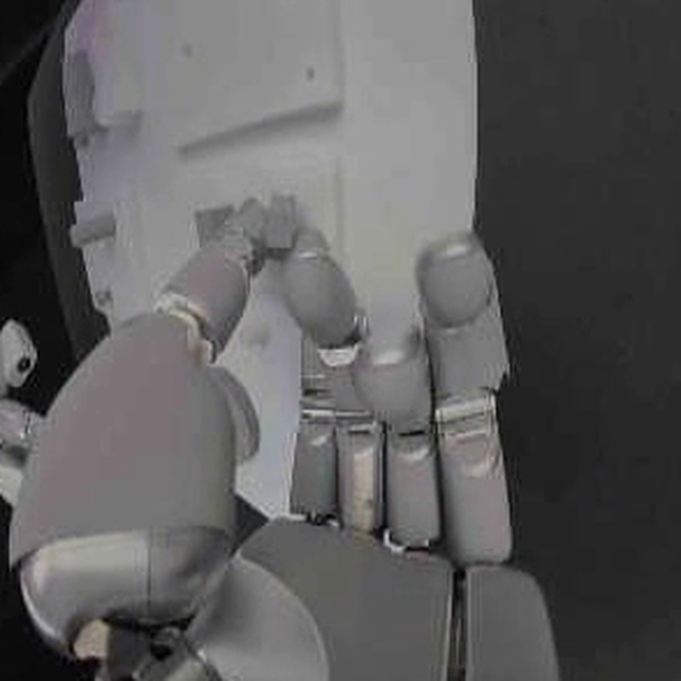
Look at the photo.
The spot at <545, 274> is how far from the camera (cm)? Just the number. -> 10
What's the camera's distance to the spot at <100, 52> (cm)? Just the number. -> 16
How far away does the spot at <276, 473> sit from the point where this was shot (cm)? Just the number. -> 21
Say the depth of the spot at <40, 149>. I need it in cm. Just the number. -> 34
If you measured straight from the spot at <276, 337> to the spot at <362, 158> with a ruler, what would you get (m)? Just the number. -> 0.09
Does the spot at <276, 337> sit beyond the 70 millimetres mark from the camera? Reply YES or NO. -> YES.
